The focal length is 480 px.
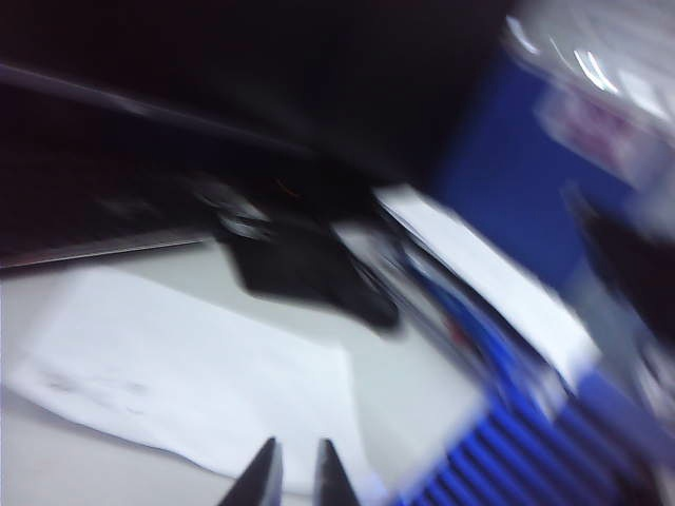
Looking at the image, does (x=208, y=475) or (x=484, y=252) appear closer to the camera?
(x=208, y=475)

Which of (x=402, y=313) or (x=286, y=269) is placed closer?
(x=286, y=269)

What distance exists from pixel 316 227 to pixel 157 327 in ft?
1.498

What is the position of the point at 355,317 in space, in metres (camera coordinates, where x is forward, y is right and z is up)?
(0.678, 0.013, -0.090)

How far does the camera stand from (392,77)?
2.494 feet

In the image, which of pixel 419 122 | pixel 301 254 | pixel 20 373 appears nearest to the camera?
pixel 20 373

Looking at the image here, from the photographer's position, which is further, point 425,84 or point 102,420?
point 425,84

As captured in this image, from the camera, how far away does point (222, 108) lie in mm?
607

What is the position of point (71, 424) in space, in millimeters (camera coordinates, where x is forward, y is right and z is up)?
(331, -190, -117)

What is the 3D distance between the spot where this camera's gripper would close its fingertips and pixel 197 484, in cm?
29.6

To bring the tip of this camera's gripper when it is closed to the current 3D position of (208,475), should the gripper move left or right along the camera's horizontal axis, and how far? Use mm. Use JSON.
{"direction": "left", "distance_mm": 92}

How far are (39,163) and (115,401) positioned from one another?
0.279 m

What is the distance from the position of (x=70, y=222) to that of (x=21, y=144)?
170 mm

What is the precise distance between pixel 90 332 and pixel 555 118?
0.758 meters

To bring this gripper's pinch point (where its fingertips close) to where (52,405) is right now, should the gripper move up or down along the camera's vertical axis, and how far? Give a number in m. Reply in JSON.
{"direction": "down", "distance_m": 0.068}

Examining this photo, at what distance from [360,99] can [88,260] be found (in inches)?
18.07

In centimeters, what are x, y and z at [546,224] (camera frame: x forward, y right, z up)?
(82.6, 34.4, 5.2)

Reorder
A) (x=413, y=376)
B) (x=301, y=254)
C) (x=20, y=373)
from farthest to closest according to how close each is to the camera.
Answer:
(x=301, y=254)
(x=413, y=376)
(x=20, y=373)

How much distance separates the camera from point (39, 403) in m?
0.332

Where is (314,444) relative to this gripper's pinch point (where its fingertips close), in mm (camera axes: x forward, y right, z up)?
(340, -19, -134)

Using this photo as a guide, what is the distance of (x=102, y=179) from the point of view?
0.537 m

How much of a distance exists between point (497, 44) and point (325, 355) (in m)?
0.622

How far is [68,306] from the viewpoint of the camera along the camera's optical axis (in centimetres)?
41.7

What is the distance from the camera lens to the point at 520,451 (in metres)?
0.601

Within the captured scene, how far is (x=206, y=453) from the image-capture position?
14.49 inches

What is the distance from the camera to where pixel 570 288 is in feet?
2.631

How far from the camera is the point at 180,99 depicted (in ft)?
1.830
